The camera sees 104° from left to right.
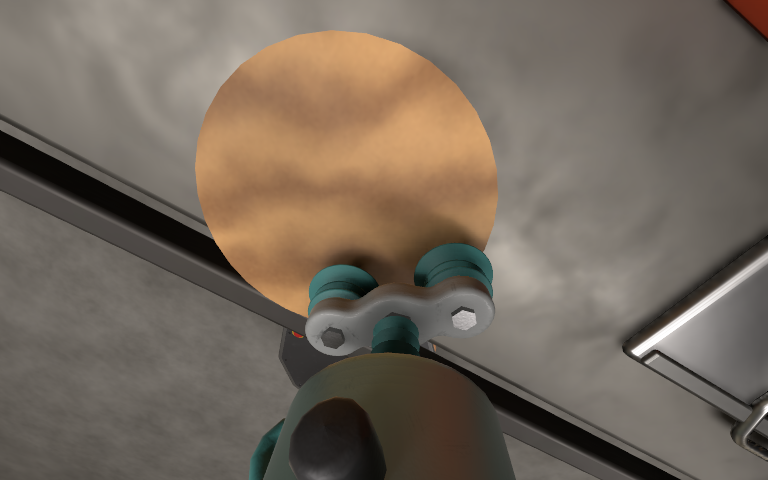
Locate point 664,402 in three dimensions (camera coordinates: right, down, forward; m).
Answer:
(0.257, 0.149, 0.278)

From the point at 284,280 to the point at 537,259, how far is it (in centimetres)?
17.9

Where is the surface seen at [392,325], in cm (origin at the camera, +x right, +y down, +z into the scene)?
(0.3, 2.9, 10.2)

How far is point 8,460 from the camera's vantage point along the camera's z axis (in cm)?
204.3

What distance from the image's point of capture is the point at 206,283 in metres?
0.217

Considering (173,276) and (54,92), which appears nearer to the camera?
(54,92)

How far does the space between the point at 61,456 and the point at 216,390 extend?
1.431 metres

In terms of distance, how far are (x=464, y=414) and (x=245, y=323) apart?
4.909 feet

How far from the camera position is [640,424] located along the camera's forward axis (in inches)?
11.51

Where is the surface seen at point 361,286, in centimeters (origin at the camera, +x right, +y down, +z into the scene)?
(-1.0, 2.0, 12.8)

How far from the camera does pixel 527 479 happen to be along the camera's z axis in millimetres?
1731

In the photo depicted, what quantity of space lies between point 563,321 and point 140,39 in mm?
351

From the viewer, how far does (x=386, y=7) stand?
0.541ft

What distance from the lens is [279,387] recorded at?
1.536 m

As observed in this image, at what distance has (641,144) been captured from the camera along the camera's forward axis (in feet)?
0.609

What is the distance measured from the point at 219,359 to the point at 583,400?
1.610 meters

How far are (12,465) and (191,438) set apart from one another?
1.477m

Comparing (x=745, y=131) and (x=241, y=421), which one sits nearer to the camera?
(x=745, y=131)

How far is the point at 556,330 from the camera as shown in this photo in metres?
0.251

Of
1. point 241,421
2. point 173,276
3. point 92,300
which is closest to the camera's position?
point 173,276

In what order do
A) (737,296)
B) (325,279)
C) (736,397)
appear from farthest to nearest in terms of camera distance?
1. (736,397)
2. (737,296)
3. (325,279)

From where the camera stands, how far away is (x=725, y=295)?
211 millimetres
